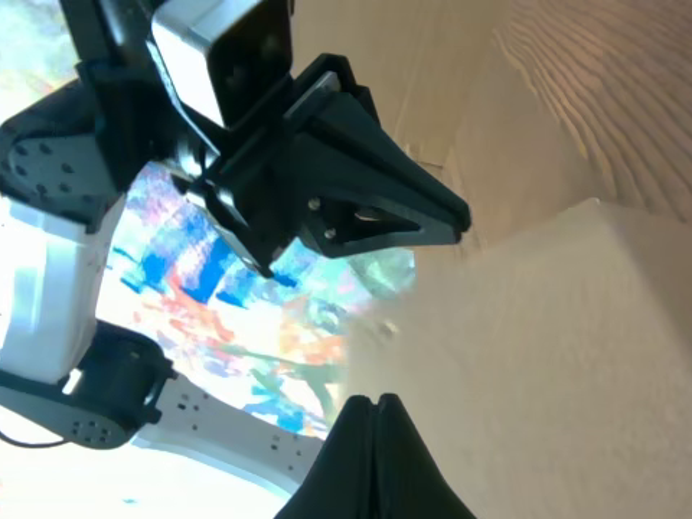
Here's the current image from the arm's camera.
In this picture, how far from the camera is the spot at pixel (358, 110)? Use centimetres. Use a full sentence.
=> Along the camera's viewing axis, the spot at pixel (358, 110) is 19.6 cm out.
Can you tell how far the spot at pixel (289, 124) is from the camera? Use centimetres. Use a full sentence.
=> Relative to the camera, the spot at pixel (289, 124) sits at a depth of 19.7 cm.
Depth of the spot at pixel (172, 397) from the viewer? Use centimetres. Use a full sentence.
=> Relative to the camera, the spot at pixel (172, 397) sits at a depth of 44.1 cm.
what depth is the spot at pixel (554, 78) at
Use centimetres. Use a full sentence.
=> The spot at pixel (554, 78) sits 45.5 cm from the camera.
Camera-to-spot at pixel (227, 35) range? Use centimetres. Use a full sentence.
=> As far as I can tell, the spot at pixel (227, 35) is 15.2 cm from the camera.
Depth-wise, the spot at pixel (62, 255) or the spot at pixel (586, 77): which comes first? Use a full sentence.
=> Comparing the spot at pixel (62, 255) and the spot at pixel (586, 77), the smaller distance from the camera belongs to the spot at pixel (62, 255).
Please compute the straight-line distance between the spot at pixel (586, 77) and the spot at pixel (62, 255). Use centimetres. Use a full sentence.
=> Taking depth into account, the spot at pixel (586, 77) and the spot at pixel (62, 255) are 42.7 cm apart.
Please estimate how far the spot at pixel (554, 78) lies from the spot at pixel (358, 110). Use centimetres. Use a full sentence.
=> The straight-line distance between the spot at pixel (554, 78) and the spot at pixel (358, 110) is 35.0 cm.
